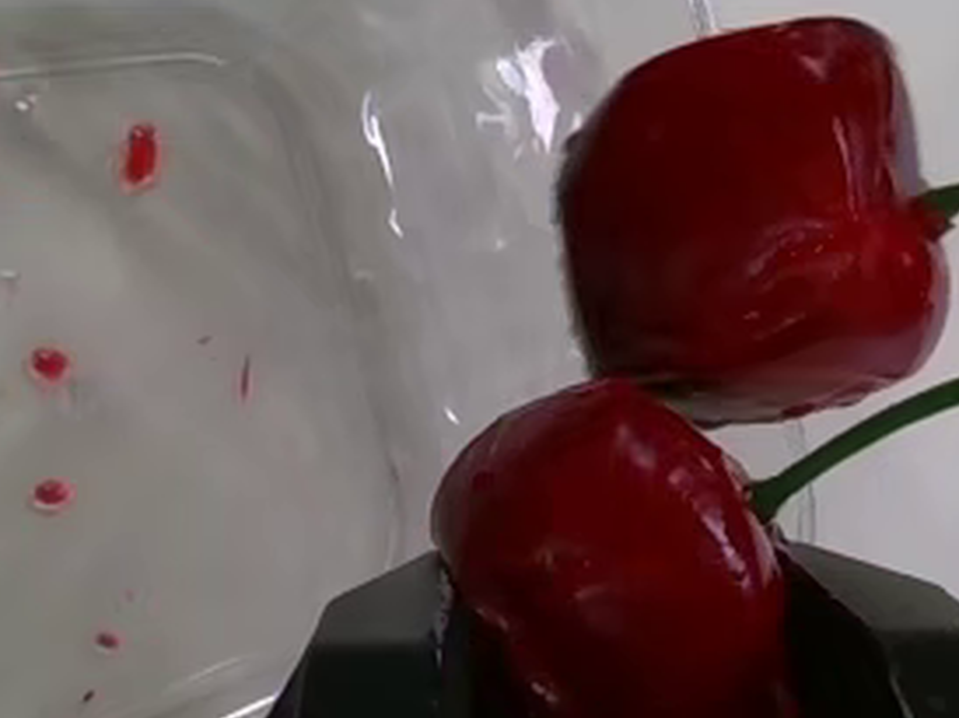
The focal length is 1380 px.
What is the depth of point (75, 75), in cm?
21.0
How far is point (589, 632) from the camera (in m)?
0.09
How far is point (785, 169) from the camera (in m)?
0.10
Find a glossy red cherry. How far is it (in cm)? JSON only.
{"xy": [757, 267], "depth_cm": 9.6}
